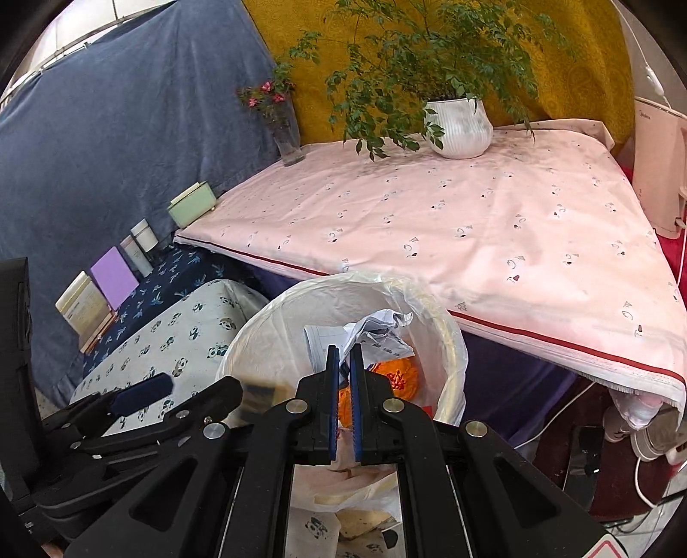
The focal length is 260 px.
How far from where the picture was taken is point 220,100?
842 mm

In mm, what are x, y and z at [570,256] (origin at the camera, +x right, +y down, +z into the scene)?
(242, -35, 209)

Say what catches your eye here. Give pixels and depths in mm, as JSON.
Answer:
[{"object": "plant pot", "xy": [459, 128], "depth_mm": 430}]

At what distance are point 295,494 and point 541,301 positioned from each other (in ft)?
0.849

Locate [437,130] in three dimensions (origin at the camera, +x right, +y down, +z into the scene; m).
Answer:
(0.188, -0.323, 0.451)

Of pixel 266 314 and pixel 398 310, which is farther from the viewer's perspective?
pixel 266 314

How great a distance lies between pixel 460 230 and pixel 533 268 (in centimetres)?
11.1

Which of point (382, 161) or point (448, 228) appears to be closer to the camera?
point (448, 228)

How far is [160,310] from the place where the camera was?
68.9 cm

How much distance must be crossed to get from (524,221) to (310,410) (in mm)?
334

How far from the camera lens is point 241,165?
1.070m

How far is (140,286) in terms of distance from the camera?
0.832 metres

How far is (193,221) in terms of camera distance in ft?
2.877

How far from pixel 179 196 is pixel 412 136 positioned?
828 millimetres

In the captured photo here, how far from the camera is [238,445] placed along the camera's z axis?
6.5cm

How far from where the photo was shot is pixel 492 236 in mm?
274

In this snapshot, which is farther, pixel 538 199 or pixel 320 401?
pixel 538 199

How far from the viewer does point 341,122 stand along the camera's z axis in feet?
3.088
